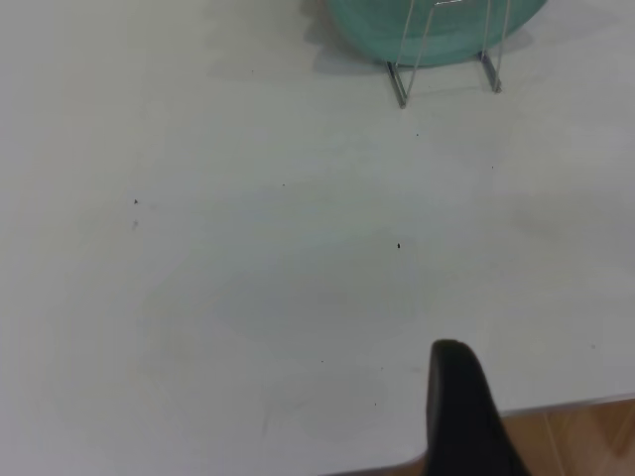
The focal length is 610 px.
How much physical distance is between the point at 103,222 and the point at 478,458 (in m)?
0.368

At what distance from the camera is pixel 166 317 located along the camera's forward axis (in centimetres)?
37.1

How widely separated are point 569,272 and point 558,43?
19.5 centimetres

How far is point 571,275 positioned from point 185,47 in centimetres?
33.2

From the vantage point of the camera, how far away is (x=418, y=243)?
0.382 m

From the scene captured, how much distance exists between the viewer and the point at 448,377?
0.108 m

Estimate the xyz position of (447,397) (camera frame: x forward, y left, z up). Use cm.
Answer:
(10.2, -2.1, -2.5)

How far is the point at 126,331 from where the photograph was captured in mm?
368

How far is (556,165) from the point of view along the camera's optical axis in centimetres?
40.5

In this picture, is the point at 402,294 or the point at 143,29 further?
the point at 143,29

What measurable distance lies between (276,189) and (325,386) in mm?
140

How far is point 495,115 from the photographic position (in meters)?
0.429

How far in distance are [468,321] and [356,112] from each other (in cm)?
17.6

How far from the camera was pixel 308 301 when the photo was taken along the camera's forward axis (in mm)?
369

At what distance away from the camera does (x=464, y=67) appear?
45.1cm

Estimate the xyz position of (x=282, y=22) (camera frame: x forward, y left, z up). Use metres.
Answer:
(0.489, 0.034, 0.179)

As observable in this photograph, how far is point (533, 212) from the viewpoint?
388mm

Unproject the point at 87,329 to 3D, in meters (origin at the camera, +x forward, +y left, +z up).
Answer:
(0.371, 0.143, -0.051)

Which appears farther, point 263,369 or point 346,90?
point 346,90

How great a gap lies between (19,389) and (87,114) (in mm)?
208

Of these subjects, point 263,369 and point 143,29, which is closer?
point 263,369
